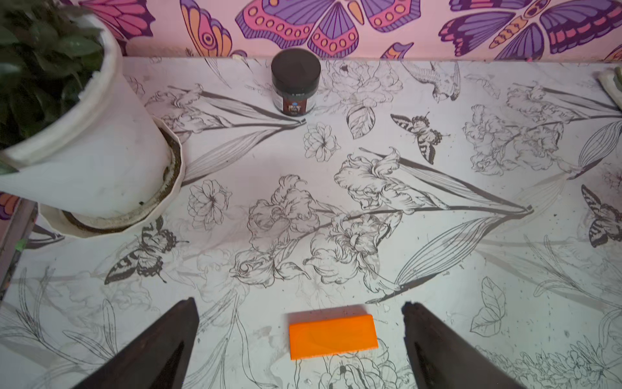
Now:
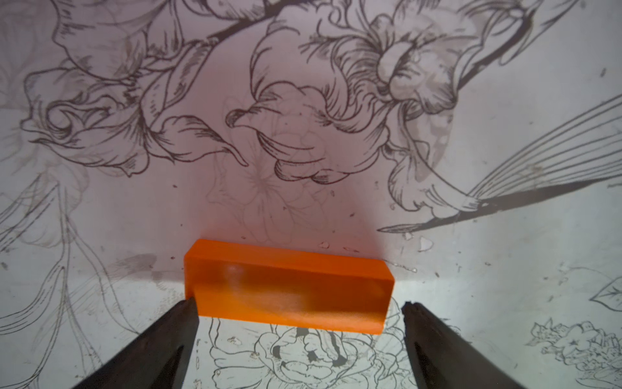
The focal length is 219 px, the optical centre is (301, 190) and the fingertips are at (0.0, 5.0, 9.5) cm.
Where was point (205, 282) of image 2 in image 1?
[296, 334]
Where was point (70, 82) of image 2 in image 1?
[251, 254]
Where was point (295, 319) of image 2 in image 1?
[339, 348]
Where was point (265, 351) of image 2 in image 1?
[324, 388]
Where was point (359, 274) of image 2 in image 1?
[361, 320]
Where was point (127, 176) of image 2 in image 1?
[265, 288]
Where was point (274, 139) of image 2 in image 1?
[319, 268]
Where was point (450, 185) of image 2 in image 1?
[386, 280]
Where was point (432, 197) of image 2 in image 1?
[382, 285]
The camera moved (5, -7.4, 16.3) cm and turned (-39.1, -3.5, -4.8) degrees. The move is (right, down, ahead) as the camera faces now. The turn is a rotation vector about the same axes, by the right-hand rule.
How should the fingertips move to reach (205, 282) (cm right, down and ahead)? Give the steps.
Same point in image 1: (296, 334)
Lens distortion: small, but non-square pixels can throw off triangulation
Estimated depth ≈ 9.4 cm
Right of the camera ≈ -4.2 cm
Down from the camera ≈ 3.7 cm
From the fingertips = (right, down, depth) - fingertips = (-4.2, 3.7, 9.4) - (0.0, 5.0, 9.5) = (-4.2, -1.3, -0.1) cm
Between the fingers? maybe
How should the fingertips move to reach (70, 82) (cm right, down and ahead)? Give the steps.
Same point in image 1: (251, 254)
Lens distortion: small
Corrected for the turn = (251, 254) rotated by (39.1, 3.5, 4.8) degrees = (265, 94)
Shift in x = 265 - 70 = 195 px
Pixels from centre = 265 - 301 = -36 px
Depth = (focal length · move right - pixels from centre · move ahead) / shift = (219 · 5 - (-36) · 16.3) / 195 = (1095 - (-586.8)) / 195 = 1681.8 / 195 = 8.6 cm
Right of the camera ≈ -9.1 cm
Down from the camera ≈ -4.1 cm
From the fingertips = (right, down, depth) - fingertips = (-9.1, -4.1, 8.6) - (0.0, 5.0, 9.5) = (-9.1, -9.1, -0.9) cm
Between the fingers? no
